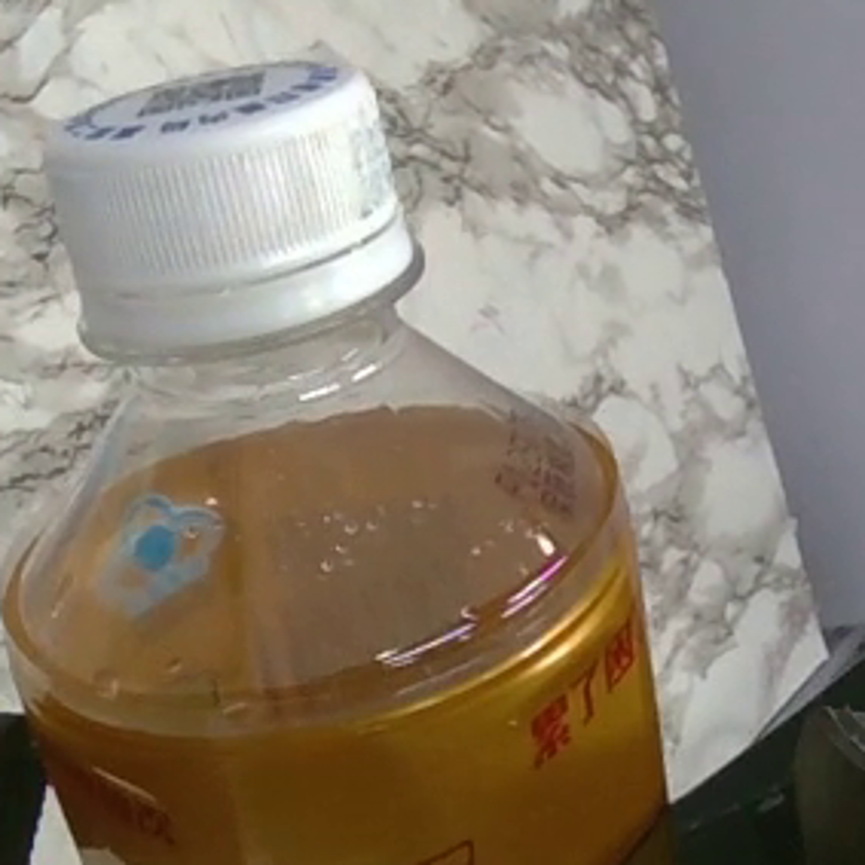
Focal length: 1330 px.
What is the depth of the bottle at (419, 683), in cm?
12.8
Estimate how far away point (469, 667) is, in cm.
11.4
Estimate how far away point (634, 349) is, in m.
0.666
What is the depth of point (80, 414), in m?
0.389
